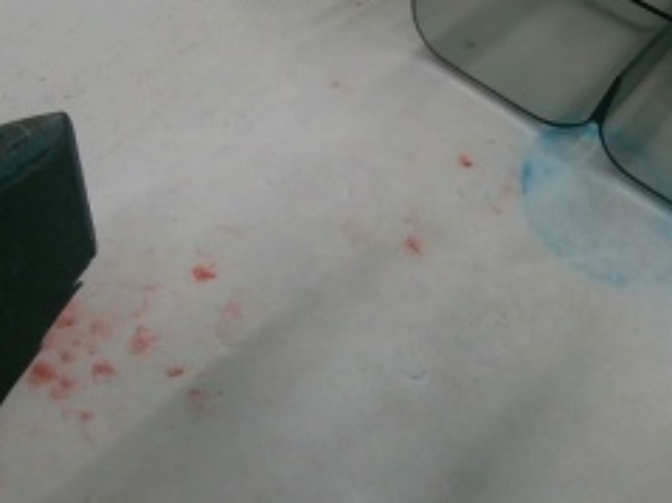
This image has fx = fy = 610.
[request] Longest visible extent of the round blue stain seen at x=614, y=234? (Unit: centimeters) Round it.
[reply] 4 centimetres.
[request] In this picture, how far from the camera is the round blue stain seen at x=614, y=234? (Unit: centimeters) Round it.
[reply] 15 centimetres.
